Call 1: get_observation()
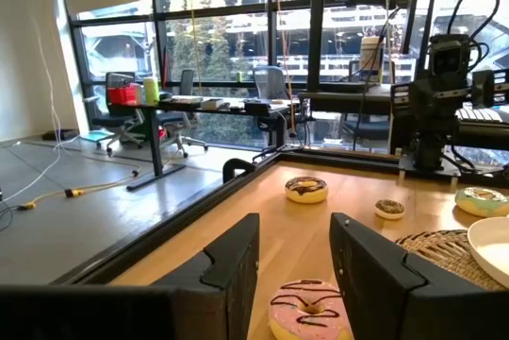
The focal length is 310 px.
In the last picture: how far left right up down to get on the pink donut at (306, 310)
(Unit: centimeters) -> 2.5 right / 17.0 down
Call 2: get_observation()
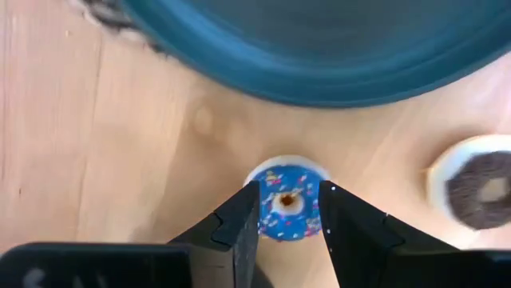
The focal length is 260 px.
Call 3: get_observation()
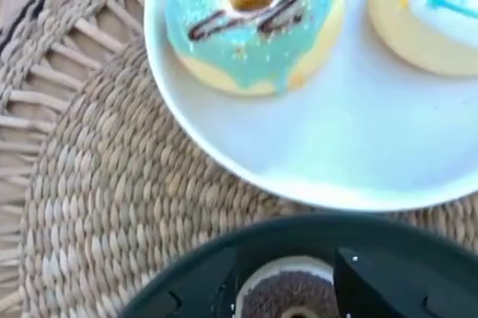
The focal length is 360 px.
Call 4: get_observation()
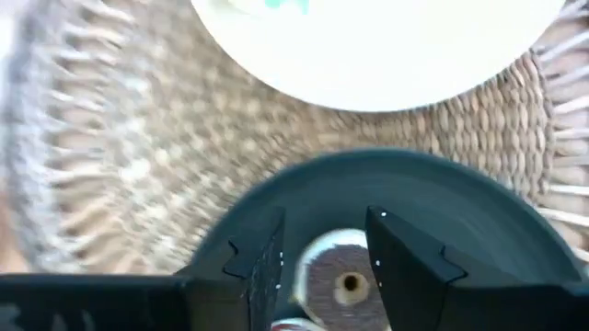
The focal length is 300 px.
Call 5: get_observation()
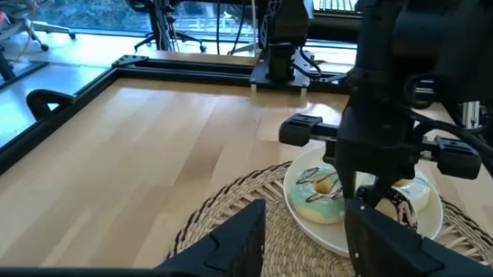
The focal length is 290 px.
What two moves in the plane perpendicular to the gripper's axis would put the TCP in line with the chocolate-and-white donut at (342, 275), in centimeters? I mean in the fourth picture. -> 1.1 right / 4.0 down
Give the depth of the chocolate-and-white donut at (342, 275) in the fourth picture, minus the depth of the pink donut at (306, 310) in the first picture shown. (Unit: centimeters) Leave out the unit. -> -15.5
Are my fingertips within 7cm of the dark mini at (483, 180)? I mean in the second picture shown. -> Nope
